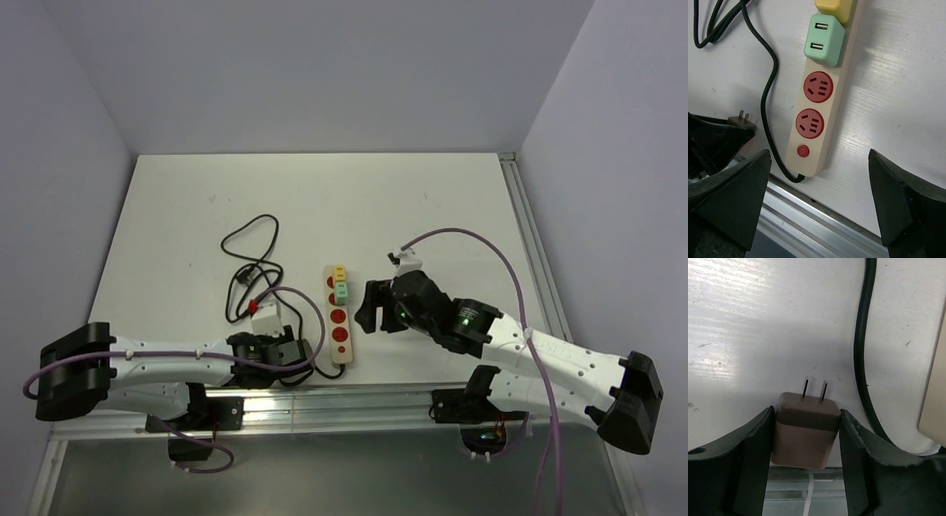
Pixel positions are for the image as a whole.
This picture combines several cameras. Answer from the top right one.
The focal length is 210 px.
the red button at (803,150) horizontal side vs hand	left
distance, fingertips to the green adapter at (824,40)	4.3 inches
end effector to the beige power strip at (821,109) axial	3.9 inches
